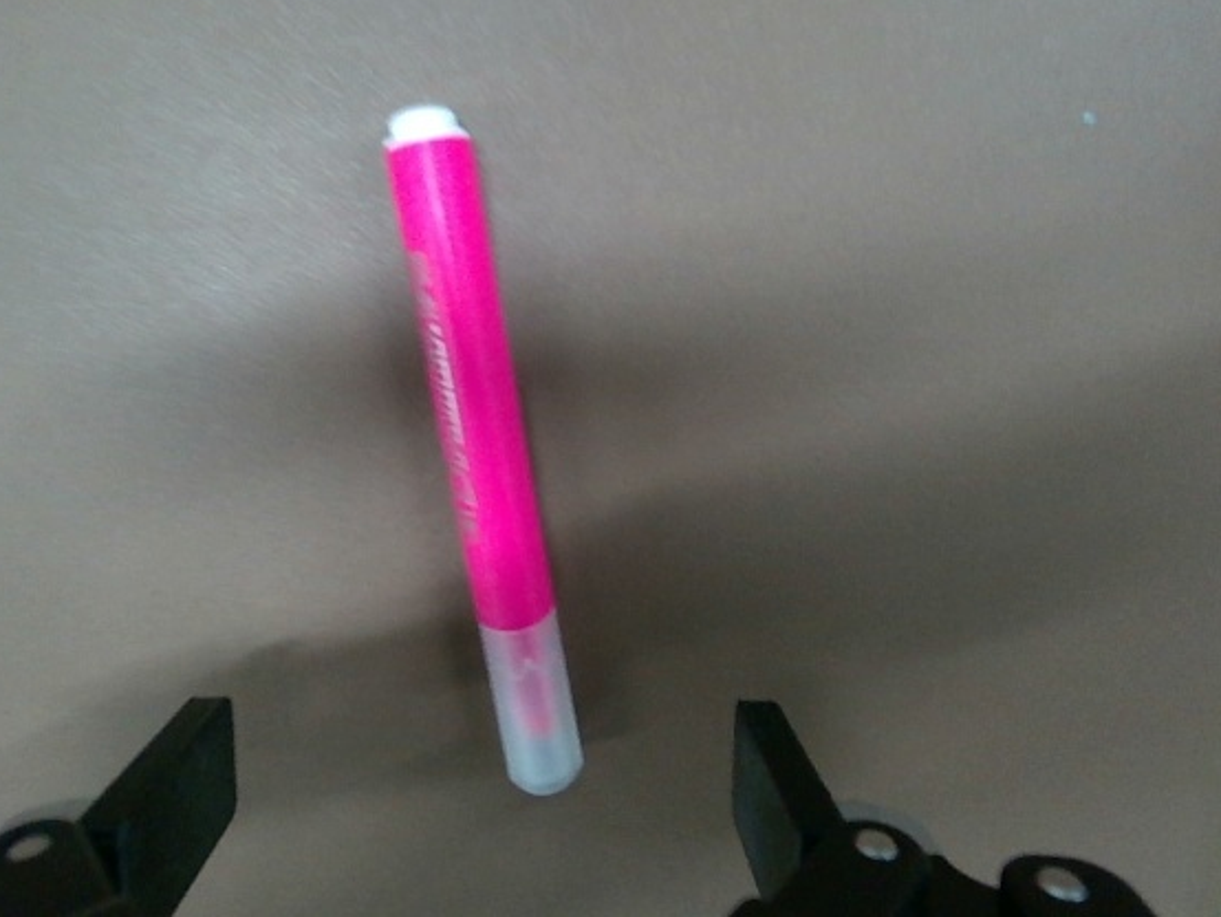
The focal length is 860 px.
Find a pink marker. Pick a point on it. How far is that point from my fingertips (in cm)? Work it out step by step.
Where the fingertips would meet: at (486, 720), depth ≈ 16.4 cm
Pink marker: at (477, 455), depth ≈ 15.0 cm
Ahead = object depth − fingertip depth = 15.0 − 16.4 = -1.4 cm
Right of the fingertips ≈ -0.1 cm
Down from the fingertips ≈ -5.2 cm
Total distance = √(ahead² + right² + down²) = √((-1.4)² + (-0.1)² + (-5.2)²) = 5.4 cm
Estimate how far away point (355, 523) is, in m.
0.162
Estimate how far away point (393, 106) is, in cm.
15.0
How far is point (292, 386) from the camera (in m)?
0.156
